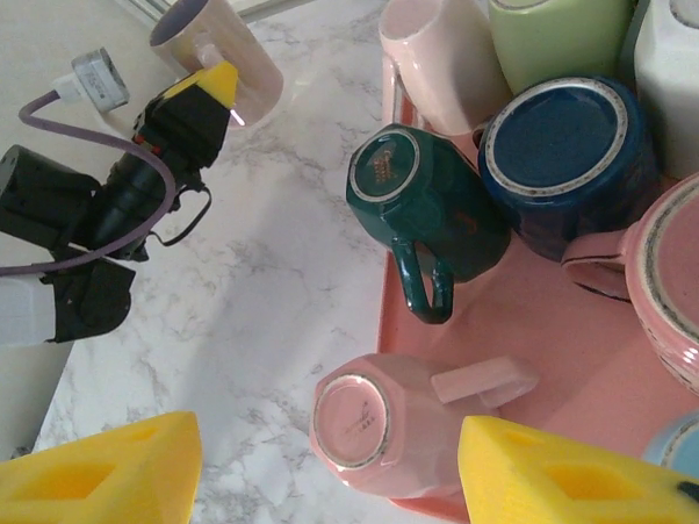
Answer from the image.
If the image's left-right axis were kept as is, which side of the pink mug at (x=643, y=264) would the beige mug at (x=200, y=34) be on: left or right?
Left
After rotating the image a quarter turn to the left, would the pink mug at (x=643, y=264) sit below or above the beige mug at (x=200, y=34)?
Above
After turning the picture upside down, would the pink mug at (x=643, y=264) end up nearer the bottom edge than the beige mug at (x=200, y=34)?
No
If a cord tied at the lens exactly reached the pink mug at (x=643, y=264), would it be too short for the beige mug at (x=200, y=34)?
Yes
